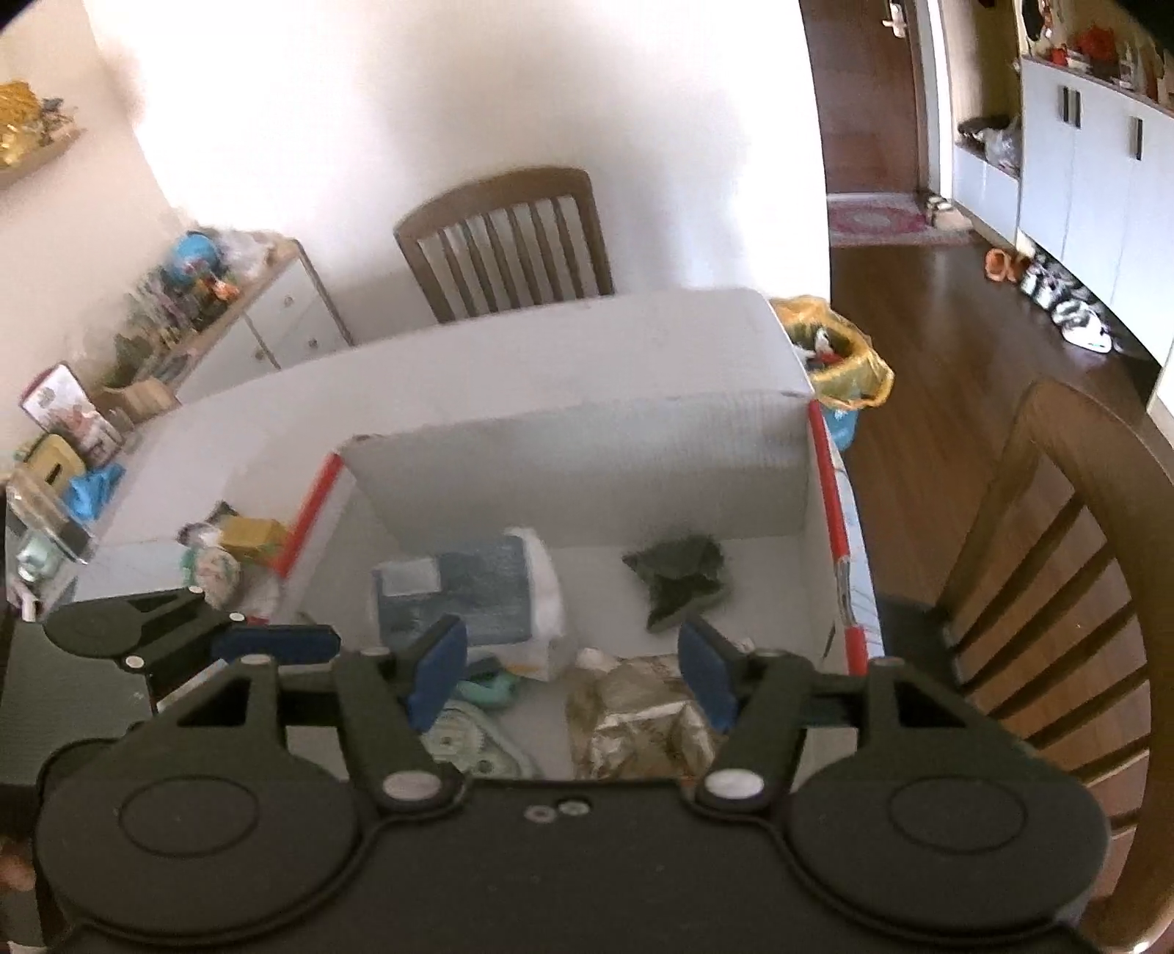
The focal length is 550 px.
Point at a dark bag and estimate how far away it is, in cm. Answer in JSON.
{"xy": [679, 580], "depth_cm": 29.4}
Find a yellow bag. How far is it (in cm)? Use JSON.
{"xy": [850, 364], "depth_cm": 107.3}
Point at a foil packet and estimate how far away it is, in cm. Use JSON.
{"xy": [637, 720], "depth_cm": 21.9}
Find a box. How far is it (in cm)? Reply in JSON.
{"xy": [587, 447], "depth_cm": 29.2}
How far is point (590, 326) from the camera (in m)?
0.539
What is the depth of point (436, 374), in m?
0.558
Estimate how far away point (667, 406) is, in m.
0.265
